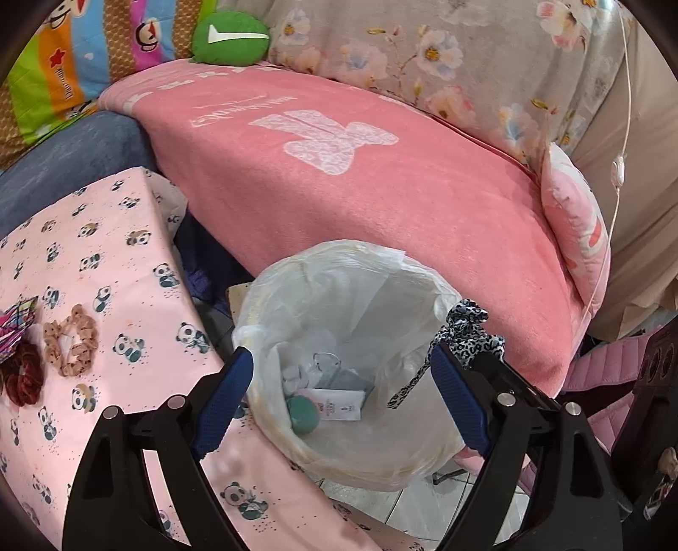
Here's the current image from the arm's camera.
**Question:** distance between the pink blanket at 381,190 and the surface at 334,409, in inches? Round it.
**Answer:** Taking depth into account, the pink blanket at 381,190 and the surface at 334,409 are 13 in apart.

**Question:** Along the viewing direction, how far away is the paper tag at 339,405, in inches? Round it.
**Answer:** Judging by eye, the paper tag at 339,405 is 14 in from the camera.

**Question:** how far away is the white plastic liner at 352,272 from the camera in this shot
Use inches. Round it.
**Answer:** The distance between the lens and the white plastic liner at 352,272 is 13 in.

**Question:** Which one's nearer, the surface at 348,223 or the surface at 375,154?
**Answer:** Between the surface at 348,223 and the surface at 375,154, the lens is nearest to the surface at 348,223.

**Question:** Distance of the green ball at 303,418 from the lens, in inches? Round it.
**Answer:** The green ball at 303,418 lies at roughly 13 in from the camera.

